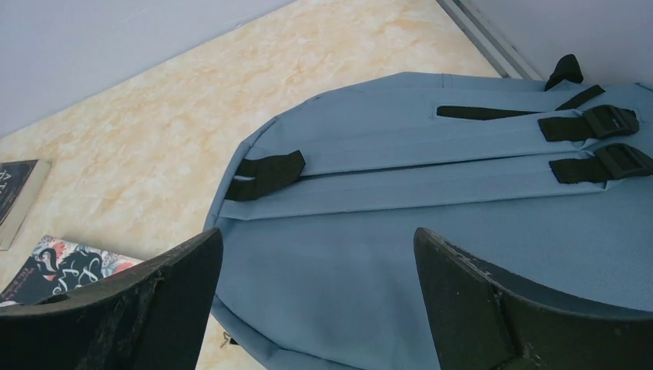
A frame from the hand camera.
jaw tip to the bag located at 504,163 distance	21.3cm
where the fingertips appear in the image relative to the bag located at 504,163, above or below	below
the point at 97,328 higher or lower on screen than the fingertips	lower
